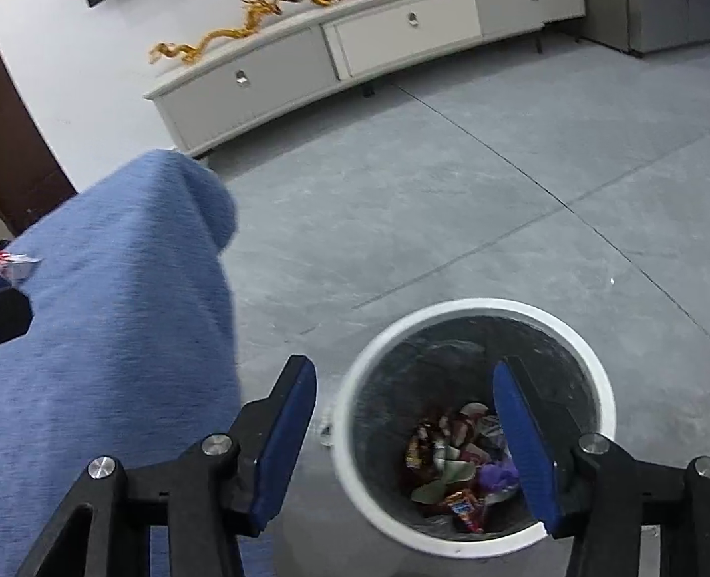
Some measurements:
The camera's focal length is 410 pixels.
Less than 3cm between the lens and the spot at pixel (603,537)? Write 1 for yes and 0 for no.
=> 0
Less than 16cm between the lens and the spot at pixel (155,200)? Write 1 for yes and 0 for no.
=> 0
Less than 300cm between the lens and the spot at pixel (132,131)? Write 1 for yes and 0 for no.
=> 1
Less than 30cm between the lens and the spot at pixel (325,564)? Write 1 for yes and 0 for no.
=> 0
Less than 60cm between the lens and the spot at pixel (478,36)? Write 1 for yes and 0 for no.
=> 0
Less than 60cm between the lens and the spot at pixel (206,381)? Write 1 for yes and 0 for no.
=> 1
